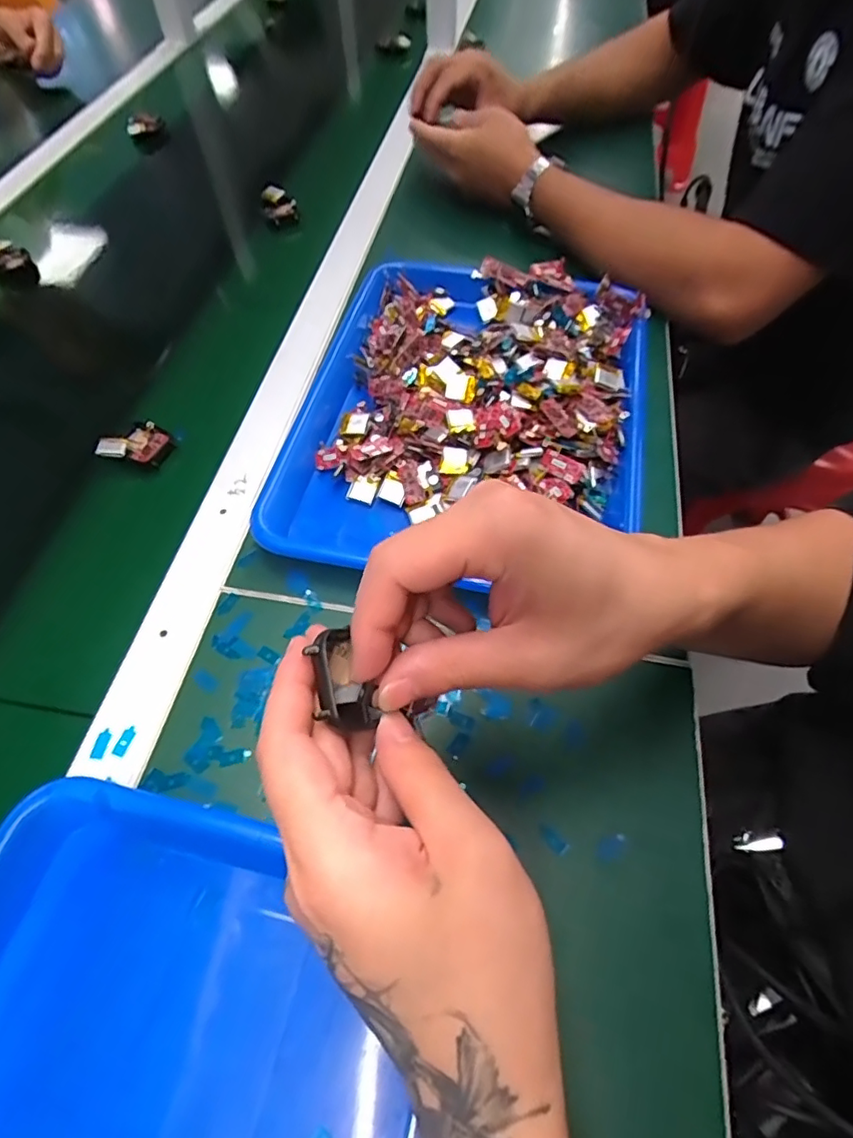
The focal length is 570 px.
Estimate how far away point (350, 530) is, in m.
0.421
